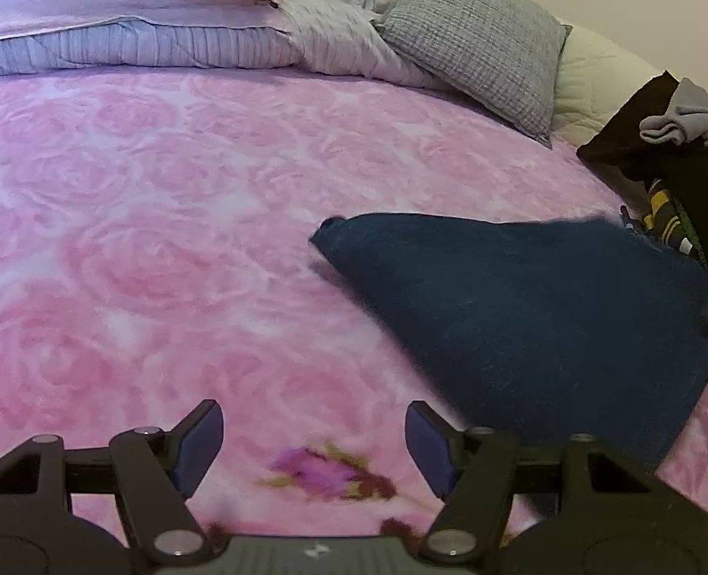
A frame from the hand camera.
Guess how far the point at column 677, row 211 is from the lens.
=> 59.4 cm
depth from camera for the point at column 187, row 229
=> 33.4 cm
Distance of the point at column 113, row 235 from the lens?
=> 30.4 cm
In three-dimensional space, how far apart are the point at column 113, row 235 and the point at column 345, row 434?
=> 21.4 cm
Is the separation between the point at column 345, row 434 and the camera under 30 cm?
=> Yep
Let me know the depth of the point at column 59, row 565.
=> 4.6 cm
